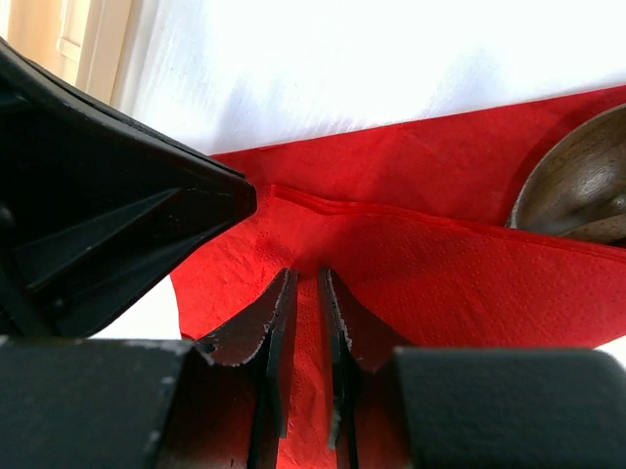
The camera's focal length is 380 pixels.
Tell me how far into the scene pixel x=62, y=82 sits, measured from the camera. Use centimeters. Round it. The depth is 10cm.
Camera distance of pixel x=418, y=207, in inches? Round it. About 5in from the camera.
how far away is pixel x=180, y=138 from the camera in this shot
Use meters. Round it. 0.17m, roughly.
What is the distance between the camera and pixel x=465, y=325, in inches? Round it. Around 5in.
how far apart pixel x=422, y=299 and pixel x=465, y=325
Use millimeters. Approximately 16mm.
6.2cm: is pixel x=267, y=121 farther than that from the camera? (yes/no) yes
